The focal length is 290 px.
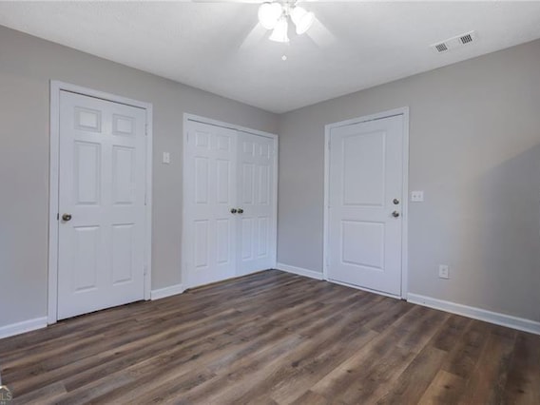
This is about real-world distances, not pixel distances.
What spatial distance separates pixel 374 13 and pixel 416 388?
2454 mm

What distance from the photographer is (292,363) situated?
1.92m

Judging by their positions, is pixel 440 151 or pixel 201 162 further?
pixel 201 162

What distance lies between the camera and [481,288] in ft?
8.93

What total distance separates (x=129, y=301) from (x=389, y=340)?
7.99 ft

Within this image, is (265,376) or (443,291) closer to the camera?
(265,376)

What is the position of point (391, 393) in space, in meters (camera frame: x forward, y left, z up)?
(1.66, -0.68, -1.07)

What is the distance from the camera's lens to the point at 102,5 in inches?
77.4

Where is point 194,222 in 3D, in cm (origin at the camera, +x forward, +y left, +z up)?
(347, 92, -25)

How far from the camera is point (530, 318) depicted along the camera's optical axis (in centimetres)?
248

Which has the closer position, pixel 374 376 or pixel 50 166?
pixel 374 376

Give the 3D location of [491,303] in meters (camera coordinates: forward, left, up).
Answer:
(2.67, -1.97, -0.90)

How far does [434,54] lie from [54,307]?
13.3ft

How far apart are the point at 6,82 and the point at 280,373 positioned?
2.95 meters

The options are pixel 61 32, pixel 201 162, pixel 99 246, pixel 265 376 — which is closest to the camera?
pixel 265 376

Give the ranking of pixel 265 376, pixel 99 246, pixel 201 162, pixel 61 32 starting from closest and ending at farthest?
pixel 265 376 < pixel 61 32 < pixel 99 246 < pixel 201 162

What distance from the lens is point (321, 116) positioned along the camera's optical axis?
3.95 metres

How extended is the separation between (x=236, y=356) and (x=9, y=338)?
1766 mm

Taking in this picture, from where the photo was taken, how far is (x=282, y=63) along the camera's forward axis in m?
2.82

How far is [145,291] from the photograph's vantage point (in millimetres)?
2999

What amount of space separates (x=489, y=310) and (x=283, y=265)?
2474mm

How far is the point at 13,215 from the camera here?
87.0 inches

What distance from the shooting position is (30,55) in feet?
7.51
